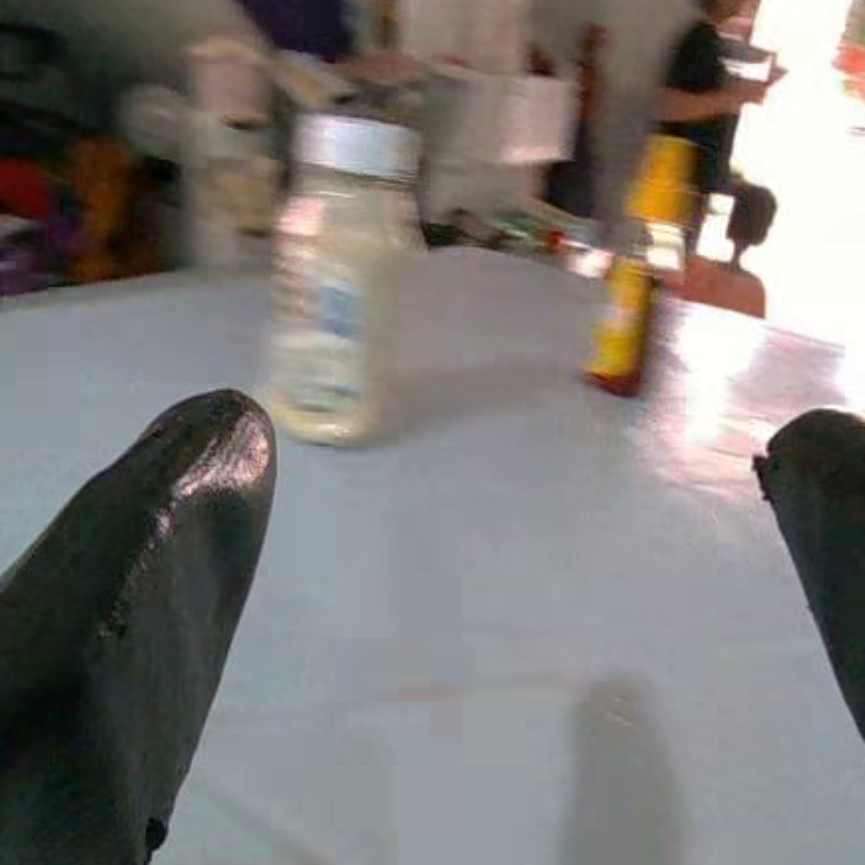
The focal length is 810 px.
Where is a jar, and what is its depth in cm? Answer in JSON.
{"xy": [327, 276], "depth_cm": 33.8}
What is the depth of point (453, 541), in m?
0.305
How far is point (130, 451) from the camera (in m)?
0.082
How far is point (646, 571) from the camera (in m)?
0.309
